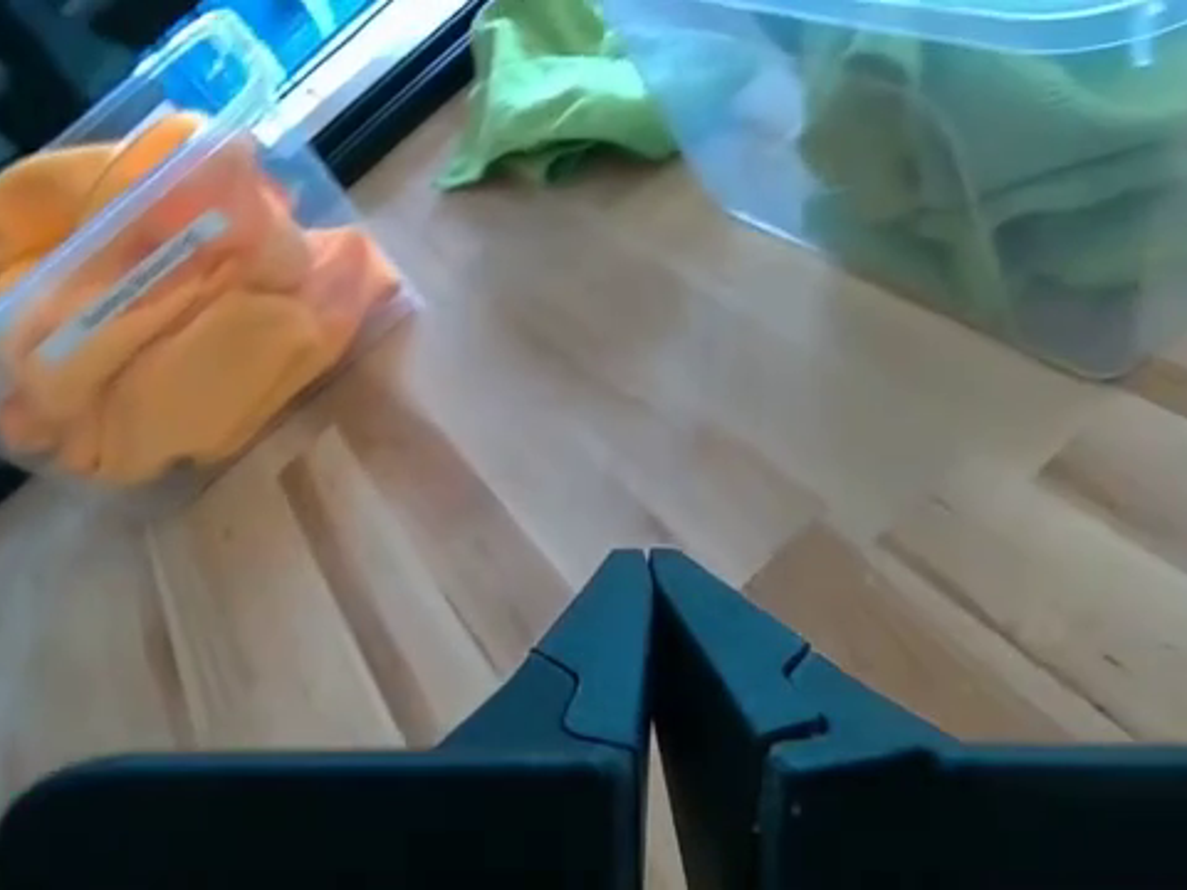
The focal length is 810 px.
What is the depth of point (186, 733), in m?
0.37
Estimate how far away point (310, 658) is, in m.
0.36
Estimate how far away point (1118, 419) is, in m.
0.26
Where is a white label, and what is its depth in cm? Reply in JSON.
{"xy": [208, 226], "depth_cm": 38.6}
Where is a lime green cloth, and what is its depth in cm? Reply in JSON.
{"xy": [560, 100], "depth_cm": 44.4}
